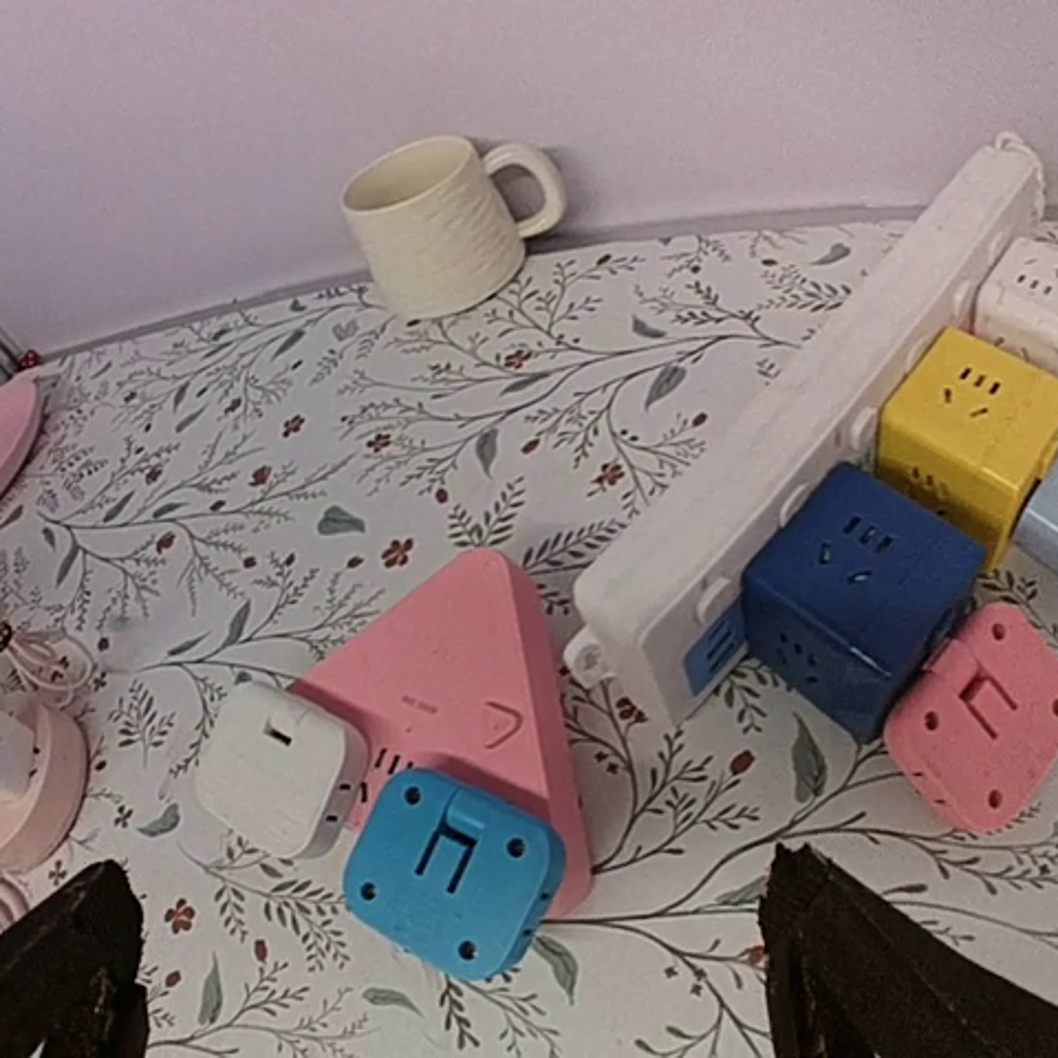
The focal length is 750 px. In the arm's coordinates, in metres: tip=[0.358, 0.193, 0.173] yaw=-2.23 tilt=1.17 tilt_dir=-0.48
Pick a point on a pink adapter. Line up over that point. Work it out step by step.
Pink adapter: pixel (979, 732)
Spot straight below the gripper: (644, 975)
Gap right in the image ≈ 0.121 m
Gap up in the image ≈ 0.047 m
Image right, in the arm's axes = (cos(yaw), sin(yaw)) = (cos(-2.23), sin(-2.23)) = (-0.612, -0.790)
Image up, in the arm's axes = (-sin(yaw), cos(yaw)) = (0.790, -0.612)
Move = gap right × image right + gap up × image up = 0.121 × (-0.612, -0.790) + 0.047 × (0.790, -0.612) = (-0.037, -0.124) m
New position = tip + move = (0.358, 0.193) + (-0.037, -0.124) = (0.321, 0.069) m
Distance to move = √((-0.037)² + (-0.124)²) = 0.129 m
Lined up before moving (within 0.02 m)? 0.129 ≥ 0.02, so no
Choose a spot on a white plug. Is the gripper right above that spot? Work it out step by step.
White plug: pixel (285, 761)
Spot straight below the gripper: (644, 975)
Gap right in the image ≈ -0.112 m
Gap up in the image ≈ 0.080 m
Image right, in the arm's axes = (cos(yaw), sin(yaw)) = (cos(-2.23), sin(-2.23)) = (-0.612, -0.790)
Image up, in the arm's axes = (-sin(yaw), cos(yaw)) = (0.790, -0.612)
Move = gap right × image right + gap up × image up = -0.112 × (-0.612, -0.790) + 0.080 × (0.790, -0.612) = (0.132, 0.040) m
New position = tip + move = (0.358, 0.193) + (0.132, 0.040) = (0.490, 0.233) m
Distance to move = √(0.132² + 0.040²) = 0.138 m
Lined up (within 0.02 m)? 0.138 ≥ 0.02, so no
